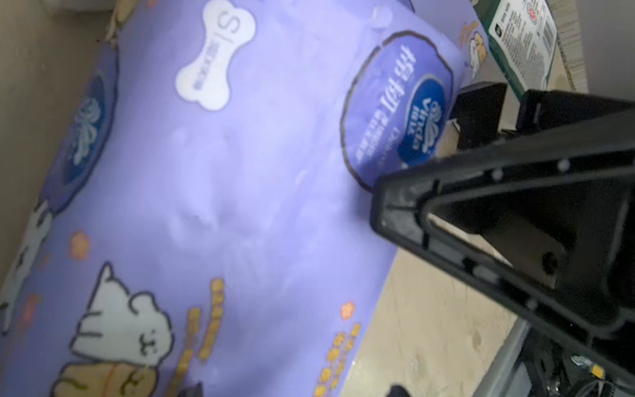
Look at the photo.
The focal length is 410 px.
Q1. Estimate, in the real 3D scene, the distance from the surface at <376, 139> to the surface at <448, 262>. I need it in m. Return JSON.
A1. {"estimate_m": 0.037}

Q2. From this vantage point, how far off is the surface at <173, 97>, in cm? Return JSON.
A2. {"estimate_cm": 8.3}

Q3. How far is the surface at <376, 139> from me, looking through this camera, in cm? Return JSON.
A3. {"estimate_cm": 11.0}

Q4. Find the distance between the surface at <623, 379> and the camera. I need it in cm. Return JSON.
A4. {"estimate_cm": 11.6}

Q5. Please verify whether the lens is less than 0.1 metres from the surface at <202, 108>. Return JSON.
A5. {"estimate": true}

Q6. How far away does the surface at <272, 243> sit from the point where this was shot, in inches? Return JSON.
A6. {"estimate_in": 4.0}

